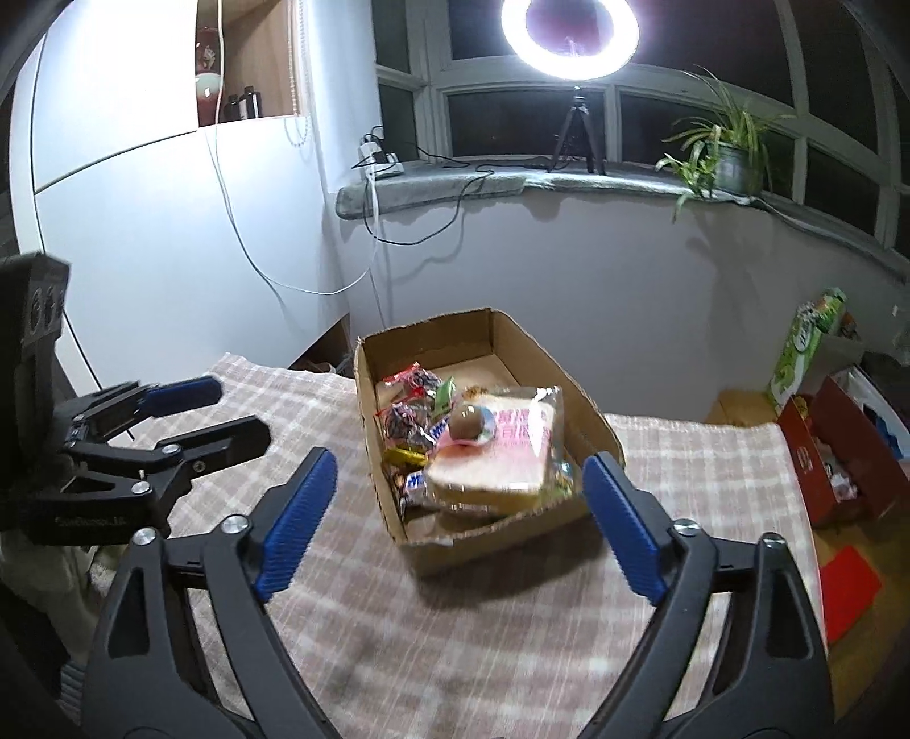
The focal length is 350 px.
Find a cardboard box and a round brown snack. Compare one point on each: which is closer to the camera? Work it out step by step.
Cardboard box: at (475, 347), depth ≈ 42.6 cm
Round brown snack: at (466, 422), depth ≈ 24.7 cm
Depths: 24.7 < 42.6
Closer to the camera: round brown snack
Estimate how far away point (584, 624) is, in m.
0.170
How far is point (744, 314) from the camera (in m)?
0.559
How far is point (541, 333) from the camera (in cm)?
74.2
